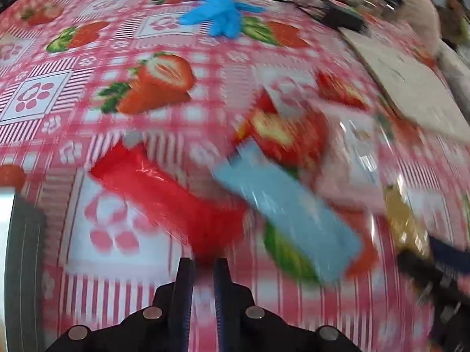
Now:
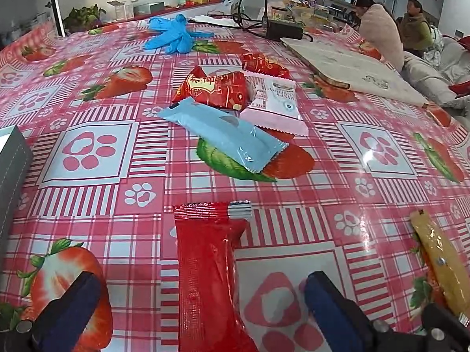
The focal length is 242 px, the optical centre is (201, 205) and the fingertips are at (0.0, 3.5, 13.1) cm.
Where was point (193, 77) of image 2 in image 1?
[261, 115]
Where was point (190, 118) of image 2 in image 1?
[260, 192]
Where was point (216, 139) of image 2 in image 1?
[289, 231]
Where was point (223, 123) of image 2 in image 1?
[301, 210]
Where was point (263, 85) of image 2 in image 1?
[344, 137]
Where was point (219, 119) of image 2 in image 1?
[295, 201]
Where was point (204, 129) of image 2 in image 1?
[276, 214]
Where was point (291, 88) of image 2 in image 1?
[370, 135]
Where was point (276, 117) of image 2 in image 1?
[354, 191]
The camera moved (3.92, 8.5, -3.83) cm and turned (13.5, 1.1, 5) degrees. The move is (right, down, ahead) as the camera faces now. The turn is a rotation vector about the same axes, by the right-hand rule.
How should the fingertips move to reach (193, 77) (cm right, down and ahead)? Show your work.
Match in image 1: (261, 115)
Lens distortion: too large to triangulate
Depth by eye ≈ 18.5 cm
Right of the camera ≈ -0.7 cm
Down from the camera ≈ -10.9 cm
Offset = (right, down, depth) - fingertips = (-0.7, -10.9, 18.5) - (0.0, 3.5, 13.1) = (-0.7, -14.4, 5.4) cm
Between the fingers? no
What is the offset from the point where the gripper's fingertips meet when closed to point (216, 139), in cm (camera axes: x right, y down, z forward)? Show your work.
Match in image 1: (289, 231)
Lens distortion: small
Without the rotation = (289, 231) rotated by (-13.5, -1.1, -5) degrees = (293, 283)
Shift in y = 283 - 139 = 144 px
Pixels from centre = 283 - 205 = 78 px
Depth = (focal length * move down - pixels from centre * move ahead) / shift = (242 * 8.5 - 78 * (-3.83)) / 144 = (2057 - (-298.74)) / 144 = 2355.74 / 144 = 16.4 cm
Right of the camera = (x - centre x) * depth / focal length = (216 - 201) * 16.4 / 242 = 1.0 cm
Down from the camera = (y - centre y) * depth / focal length = (139 - 205) * 16.4 / 242 = -4.5 cm
Offset = (right, down, depth) - fingertips = (1.0, -4.5, 16.4) - (0.0, 3.5, 13.1) = (1.0, -8.0, 3.3) cm
Between the fingers? no
